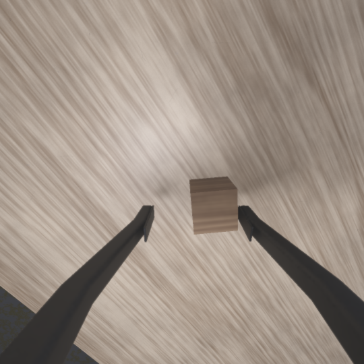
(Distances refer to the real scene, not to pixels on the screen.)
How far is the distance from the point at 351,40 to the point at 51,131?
0.297 metres

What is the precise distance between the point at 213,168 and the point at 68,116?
15.3 cm

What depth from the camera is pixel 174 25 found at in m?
0.165

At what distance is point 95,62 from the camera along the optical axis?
0.176 meters

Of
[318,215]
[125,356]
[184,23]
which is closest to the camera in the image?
[184,23]

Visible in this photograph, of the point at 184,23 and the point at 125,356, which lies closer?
the point at 184,23

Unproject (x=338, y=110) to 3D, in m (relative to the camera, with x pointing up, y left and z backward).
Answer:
(0.073, -0.159, -0.182)

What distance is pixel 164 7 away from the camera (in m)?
0.162

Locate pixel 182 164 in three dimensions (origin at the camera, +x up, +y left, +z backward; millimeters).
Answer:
(19, -1, -202)

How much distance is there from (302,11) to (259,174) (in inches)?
5.90

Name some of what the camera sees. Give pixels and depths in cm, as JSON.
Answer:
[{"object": "cube", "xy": [214, 205], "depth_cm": 16.9}]

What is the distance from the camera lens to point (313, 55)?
0.168 meters

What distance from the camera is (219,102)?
18.2 cm

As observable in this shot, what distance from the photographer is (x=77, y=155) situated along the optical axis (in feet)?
0.660

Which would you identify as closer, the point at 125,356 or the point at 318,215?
the point at 318,215

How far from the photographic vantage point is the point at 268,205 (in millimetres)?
214

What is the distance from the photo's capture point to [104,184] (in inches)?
8.27

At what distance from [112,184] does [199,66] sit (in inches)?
5.79
